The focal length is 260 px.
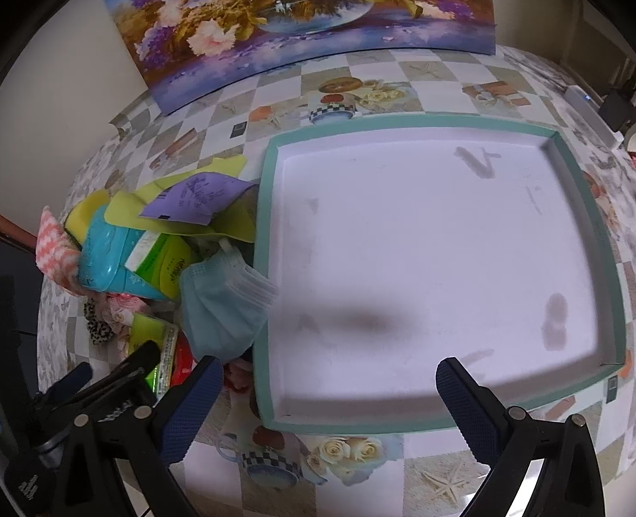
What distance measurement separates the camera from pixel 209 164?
0.882 ft

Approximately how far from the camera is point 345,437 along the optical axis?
0.474 ft

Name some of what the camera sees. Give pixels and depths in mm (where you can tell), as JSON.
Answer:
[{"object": "tray", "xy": [594, 223]}, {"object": "glossy patterned tablecloth", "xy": [365, 460], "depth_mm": 135}]

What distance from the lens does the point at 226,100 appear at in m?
0.316

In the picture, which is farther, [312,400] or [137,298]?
[137,298]

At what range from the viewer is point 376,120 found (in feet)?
0.635

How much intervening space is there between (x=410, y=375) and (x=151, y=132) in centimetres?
53.9

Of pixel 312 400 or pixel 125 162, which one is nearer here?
pixel 312 400

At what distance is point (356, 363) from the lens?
0.524 feet

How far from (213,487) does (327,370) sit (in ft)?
0.545

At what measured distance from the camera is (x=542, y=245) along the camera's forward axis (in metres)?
0.148

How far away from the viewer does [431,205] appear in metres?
0.183

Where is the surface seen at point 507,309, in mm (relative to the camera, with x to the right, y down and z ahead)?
(136, 33, 143)

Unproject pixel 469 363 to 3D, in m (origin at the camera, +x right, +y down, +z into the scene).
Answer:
(0.102, 0.068, 0.140)

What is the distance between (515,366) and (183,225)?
261mm

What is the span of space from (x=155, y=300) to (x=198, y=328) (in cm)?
11.8

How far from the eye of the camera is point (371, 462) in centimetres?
13.4

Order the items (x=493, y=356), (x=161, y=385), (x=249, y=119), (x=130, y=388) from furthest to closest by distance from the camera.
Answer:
1. (x=249, y=119)
2. (x=161, y=385)
3. (x=493, y=356)
4. (x=130, y=388)
